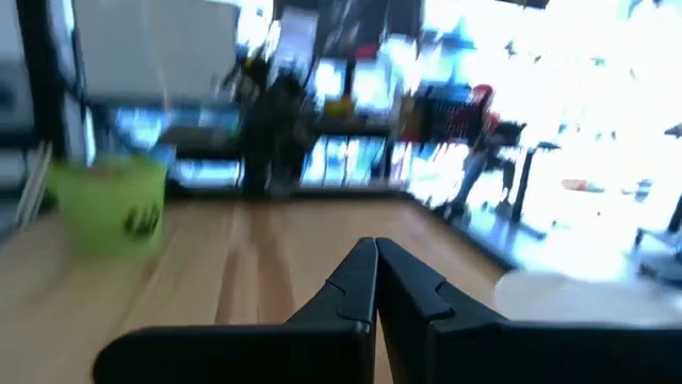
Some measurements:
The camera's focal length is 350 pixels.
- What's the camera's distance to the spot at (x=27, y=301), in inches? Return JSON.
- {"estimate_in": 14.7}
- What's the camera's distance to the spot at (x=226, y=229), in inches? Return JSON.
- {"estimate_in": 23.7}
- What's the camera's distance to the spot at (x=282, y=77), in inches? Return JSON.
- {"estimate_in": 23.0}
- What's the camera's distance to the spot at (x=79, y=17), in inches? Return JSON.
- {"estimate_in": 104.3}
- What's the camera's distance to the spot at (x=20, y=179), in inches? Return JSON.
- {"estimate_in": 25.4}
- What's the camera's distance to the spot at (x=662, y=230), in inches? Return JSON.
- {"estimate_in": 121.0}
